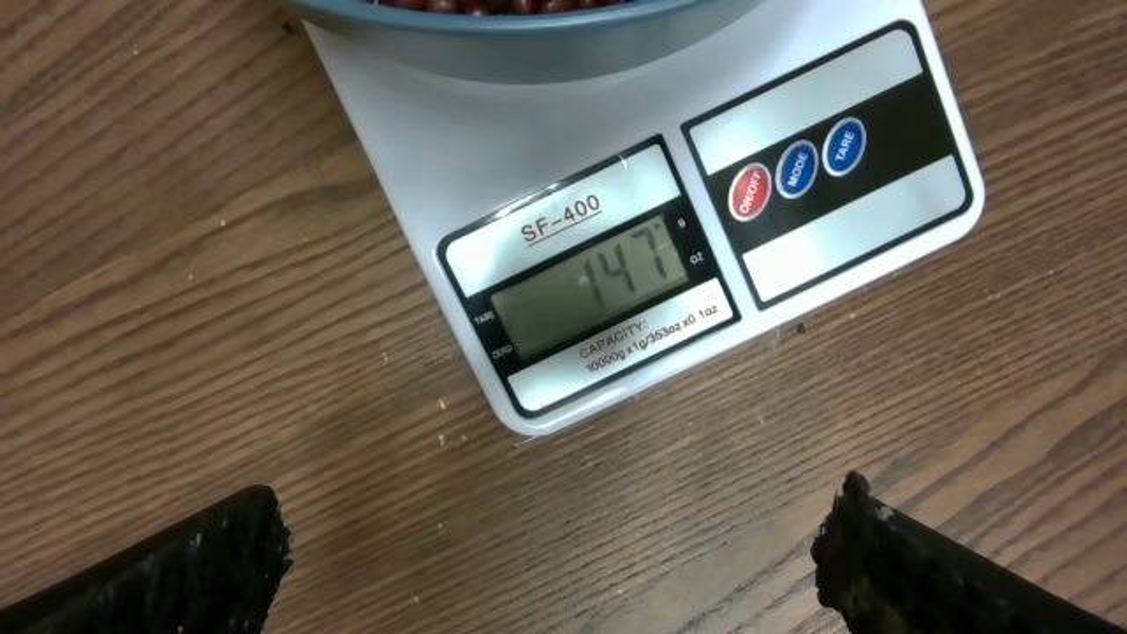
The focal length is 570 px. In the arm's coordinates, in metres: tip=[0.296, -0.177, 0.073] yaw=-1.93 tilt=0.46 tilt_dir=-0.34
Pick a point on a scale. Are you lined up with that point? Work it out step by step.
Scale: pixel (647, 208)
Going straight down, the gripper lands at: (565, 430)
Gap right in the image ≈ 0.022 m
Gap up in the image ≈ 0.064 m
Image right, in the arm's axes = (cos(yaw), sin(yaw)) = (cos(-1.93), sin(-1.93)) = (-0.352, -0.936)
Image up, in the arm's axes = (-sin(yaw), cos(yaw)) = (0.936, -0.352)
Move = gap right × image right + gap up × image up = 0.022 × (-0.352, -0.936) + 0.064 × (0.936, -0.352) = (0.052, -0.043) m
New position = tip + move = (0.296, -0.177) + (0.052, -0.043) = (0.348, -0.220) m
Distance to move = √(0.052² + (-0.043)²) = 0.067 m
Lined up (within 0.02 m)? 0.067 ≥ 0.02, so no
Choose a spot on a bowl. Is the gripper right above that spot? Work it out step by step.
Bowl: pixel (405, 36)
Going straight down, the gripper lands at: (565, 430)
Gap right in the image ≈ -0.022 m
Gap up in the image ≈ 0.072 m
Image right, in the arm's axes = (cos(yaw), sin(yaw)) = (cos(-1.93), sin(-1.93)) = (-0.352, -0.936)
Image up, in the arm's axes = (-sin(yaw), cos(yaw)) = (0.936, -0.352)
Move = gap right × image right + gap up × image up = -0.022 × (-0.352, -0.936) + 0.072 × (0.936, -0.352) = (0.075, -0.005) m
New position = tip + move = (0.296, -0.177) + (0.075, -0.005) = (0.371, -0.182) m
Distance to move = √(0.075² + (-0.005)²) = 0.075 m
Lined up (within 0.02 m)? 0.075 ≥ 0.02, so no
